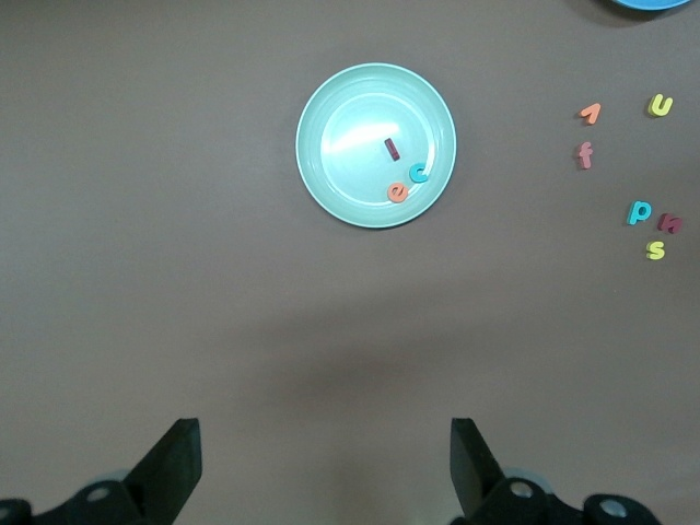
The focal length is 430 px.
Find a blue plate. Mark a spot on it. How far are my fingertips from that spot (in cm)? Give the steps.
Where the fingertips would meet: pixel (326, 427), depth ≈ 16.4 cm
Blue plate: pixel (368, 104), depth ≈ 52.8 cm
Forward = object depth - fingertip depth = 52.8 - 16.4 = 36.4 cm
Right of the fingertips ≈ 2.9 cm
Down from the fingertips ≈ -26.6 cm
Distance = √(forward² + right² + down²) = √(36.4² + 2.9² + (-26.6)²) = 45.2 cm
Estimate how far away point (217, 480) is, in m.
0.61
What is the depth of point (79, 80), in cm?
52.6
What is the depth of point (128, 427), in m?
0.59
